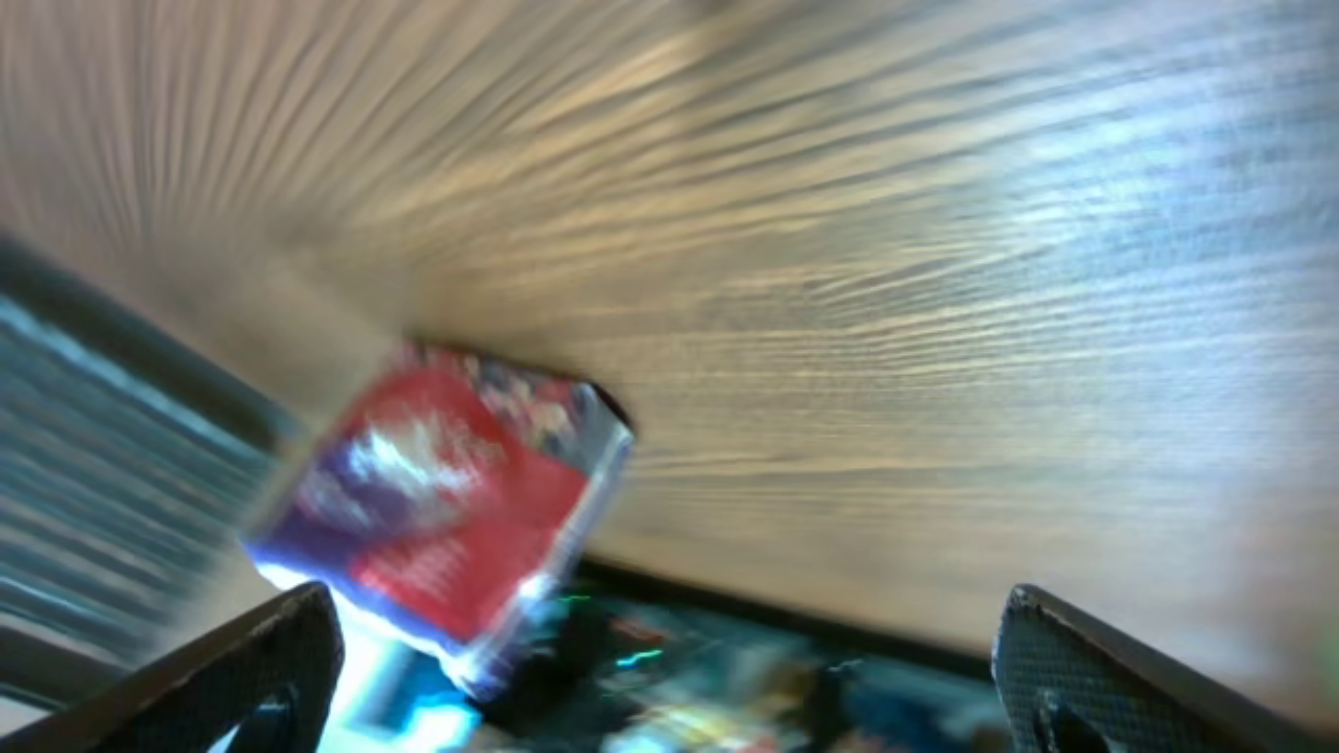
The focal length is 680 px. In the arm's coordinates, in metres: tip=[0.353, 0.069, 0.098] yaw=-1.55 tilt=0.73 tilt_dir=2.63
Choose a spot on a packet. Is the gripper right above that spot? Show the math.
Packet: pixel (444, 503)
Spot straight below the gripper: (870, 152)
Error right in the image ≈ -0.117 m
Error up in the image ≈ -0.172 m
Image right, in the arm's axes = (cos(yaw), sin(yaw)) = (cos(-1.55), sin(-1.55)) = (0.021, -1.000)
Image up, in the arm's axes = (-sin(yaw), cos(yaw)) = (1.000, 0.021)
Move = error right × image right + error up × image up = -0.117 × (0.021, -1.000) + (-0.172) × (1.000, 0.021) = (-0.174, 0.113) m
New position = tip + move = (0.353, 0.069) + (-0.174, 0.113) = (0.179, 0.182) m
Length of the move = √((-0.174)² + 0.113²) = 0.207 m
Lined up (within 0.02 m)? 0.207 ≥ 0.02, so no
